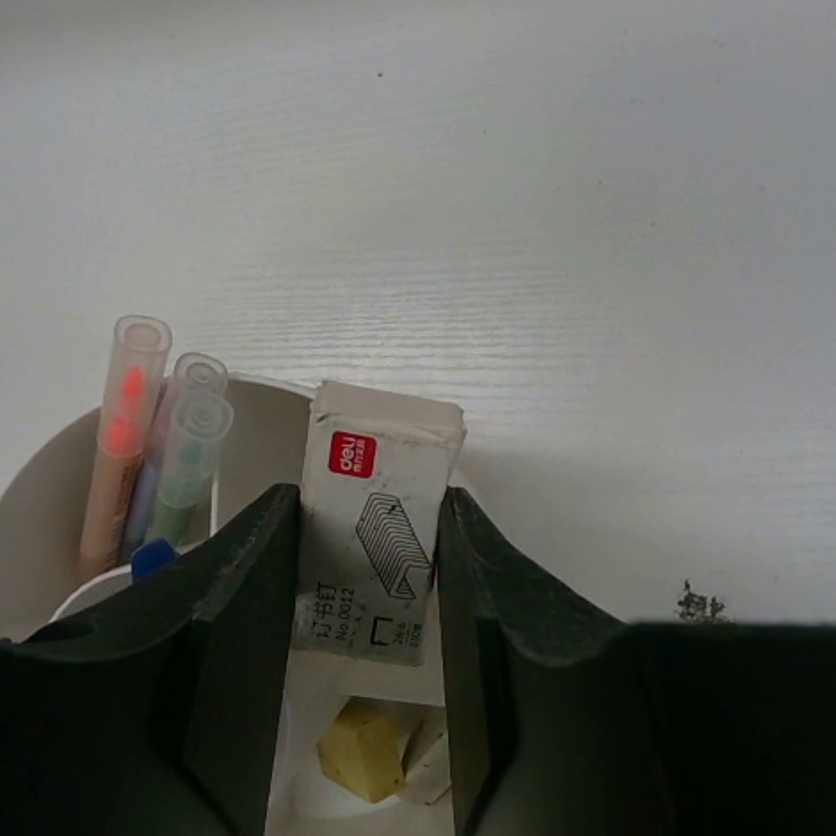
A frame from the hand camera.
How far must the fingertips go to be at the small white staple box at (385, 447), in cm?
Roughly 2.2 cm.
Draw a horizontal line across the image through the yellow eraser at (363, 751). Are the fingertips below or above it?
In the image, the fingertips are above the yellow eraser at (363, 751).
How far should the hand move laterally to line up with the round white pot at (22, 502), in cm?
That's 9.4 cm to the left.
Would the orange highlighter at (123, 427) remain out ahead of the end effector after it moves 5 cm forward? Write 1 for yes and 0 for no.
0
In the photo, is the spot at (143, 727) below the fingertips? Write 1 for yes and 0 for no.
1.
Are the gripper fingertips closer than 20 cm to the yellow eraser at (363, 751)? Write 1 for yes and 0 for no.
1
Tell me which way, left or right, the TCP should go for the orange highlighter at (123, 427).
For the orange highlighter at (123, 427), it's left.
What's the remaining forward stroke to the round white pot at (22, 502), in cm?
1.9 cm along the approach axis.
